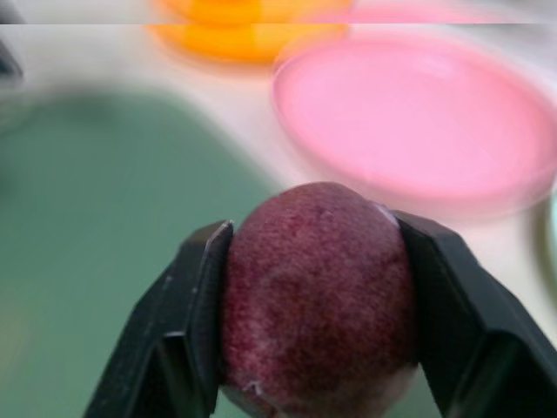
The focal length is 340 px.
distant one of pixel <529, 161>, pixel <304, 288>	Pixel <529, 161>.
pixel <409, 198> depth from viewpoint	19.8 centimeters.
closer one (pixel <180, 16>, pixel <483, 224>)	Pixel <483, 224>.
